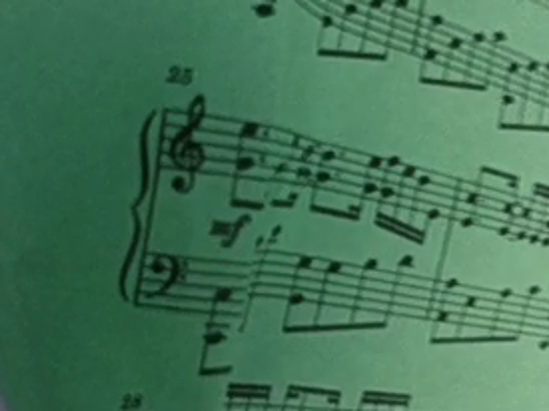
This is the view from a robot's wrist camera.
1. Say the depth of pixel [58, 356]. (Unit: cm)
8.5 centimetres
2. Say the depth of pixel [504, 378]. (Unit: cm)
11.4 centimetres
3. Say the depth of pixel [518, 152]. (Unit: cm)
10.9 centimetres
4. Say the depth of pixel [518, 54]. (Unit: cm)
10.8 centimetres
5. Say the depth of pixel [52, 190]. (Unit: cm)
8.2 centimetres
6. Say the depth of pixel [332, 272]. (Unit: cm)
9.8 centimetres
7. Could you estimate how far pixel [148, 232] is from the camera (cm)?
8.7 centimetres
8. Distance, pixel [504, 378] to pixel [52, 190] (cm)?
8.3 centimetres
